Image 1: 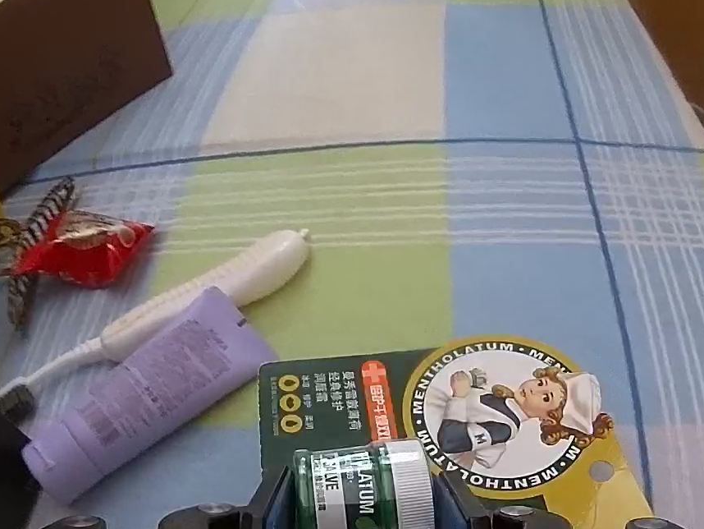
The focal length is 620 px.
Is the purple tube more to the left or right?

left

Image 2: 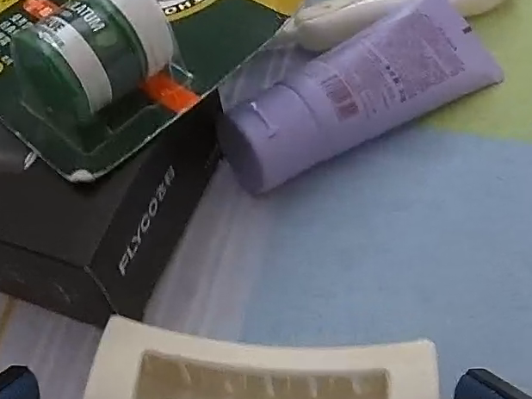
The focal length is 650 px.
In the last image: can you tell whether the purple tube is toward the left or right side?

right

